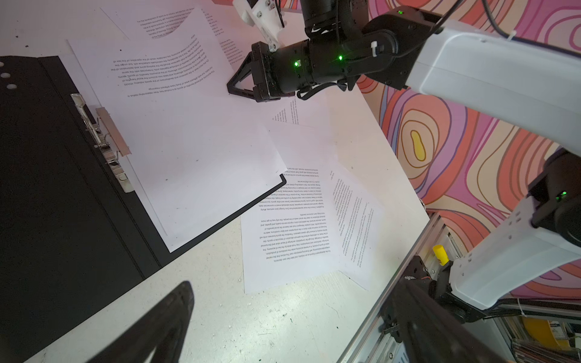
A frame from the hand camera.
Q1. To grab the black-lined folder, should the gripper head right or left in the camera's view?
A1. left

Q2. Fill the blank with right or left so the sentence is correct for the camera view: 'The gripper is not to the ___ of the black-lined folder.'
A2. left

